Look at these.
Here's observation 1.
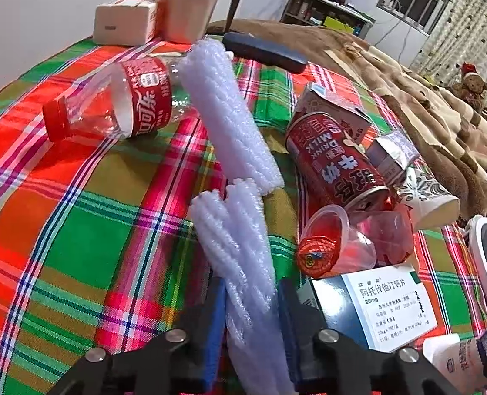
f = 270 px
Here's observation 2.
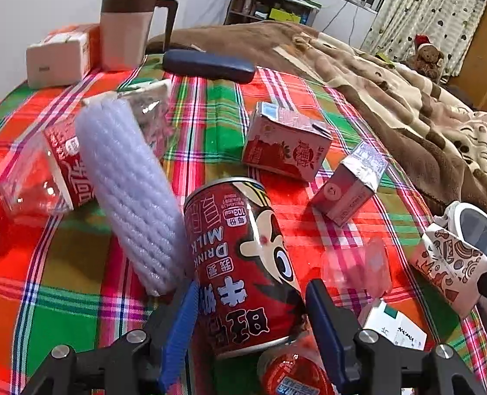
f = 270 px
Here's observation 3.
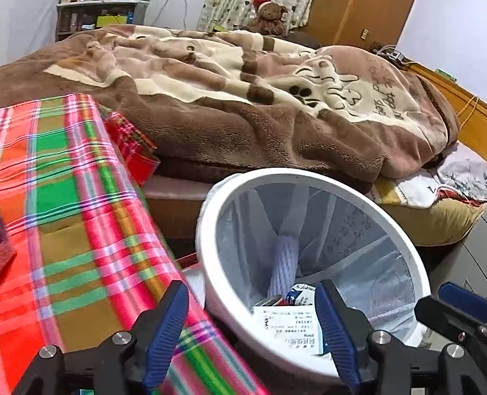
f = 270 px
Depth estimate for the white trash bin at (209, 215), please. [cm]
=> Looking through the camera, the white trash bin at (209, 215) is about 22.5cm away.
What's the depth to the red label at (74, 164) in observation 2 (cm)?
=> The range from the camera to the red label at (74, 164) in observation 2 is 13.5cm.
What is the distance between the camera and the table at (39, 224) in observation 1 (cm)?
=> The camera is separated from the table at (39, 224) in observation 1 by 12.5cm.
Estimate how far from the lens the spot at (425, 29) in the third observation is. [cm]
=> The estimated depth of the spot at (425, 29) in the third observation from the camera is 134.7cm.
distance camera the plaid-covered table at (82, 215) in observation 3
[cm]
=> The distance from the camera to the plaid-covered table at (82, 215) in observation 3 is 19.5cm.
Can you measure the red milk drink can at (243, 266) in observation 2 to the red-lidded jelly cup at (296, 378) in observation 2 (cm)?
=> The estimated distance from the red-lidded jelly cup at (296, 378) in observation 2 to the red milk drink can at (243, 266) in observation 2 is 5.7cm.
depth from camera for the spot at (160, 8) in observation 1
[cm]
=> Measured from the camera, the spot at (160, 8) in observation 1 is 33.3cm away.
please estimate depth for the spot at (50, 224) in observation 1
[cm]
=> The photo places the spot at (50, 224) in observation 1 at a depth of 12.8cm.
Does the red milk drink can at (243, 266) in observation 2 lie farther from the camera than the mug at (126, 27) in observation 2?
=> No
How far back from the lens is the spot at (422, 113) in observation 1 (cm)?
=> From the lens, the spot at (422, 113) in observation 1 is about 71.9cm away.
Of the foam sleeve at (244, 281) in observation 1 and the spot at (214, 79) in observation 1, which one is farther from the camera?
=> Between the spot at (214, 79) in observation 1 and the foam sleeve at (244, 281) in observation 1, the greater distance from the camera belongs to the spot at (214, 79) in observation 1.
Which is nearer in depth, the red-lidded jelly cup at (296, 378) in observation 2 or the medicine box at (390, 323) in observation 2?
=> Between the medicine box at (390, 323) in observation 2 and the red-lidded jelly cup at (296, 378) in observation 2, the nearer to the camera turns out to be the red-lidded jelly cup.
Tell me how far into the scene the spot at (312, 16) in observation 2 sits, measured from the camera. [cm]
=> The spot at (312, 16) in observation 2 sits 190.6cm from the camera.
